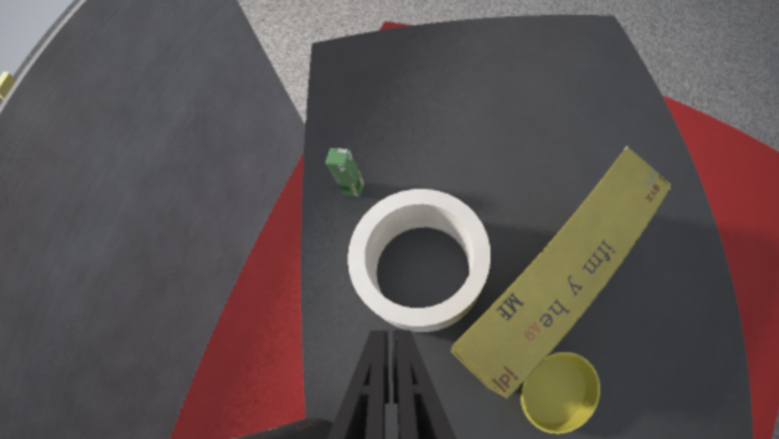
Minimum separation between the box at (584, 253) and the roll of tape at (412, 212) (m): 0.012
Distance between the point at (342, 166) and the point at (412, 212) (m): 0.064
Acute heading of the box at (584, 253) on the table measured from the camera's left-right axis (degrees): 42
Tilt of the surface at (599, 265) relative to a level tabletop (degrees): 0
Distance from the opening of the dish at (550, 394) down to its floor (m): 0.019
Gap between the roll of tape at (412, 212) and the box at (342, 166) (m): 0.038
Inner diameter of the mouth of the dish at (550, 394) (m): 0.057
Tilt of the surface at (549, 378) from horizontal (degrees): 0
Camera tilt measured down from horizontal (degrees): 66
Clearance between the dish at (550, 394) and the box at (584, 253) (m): 0.011
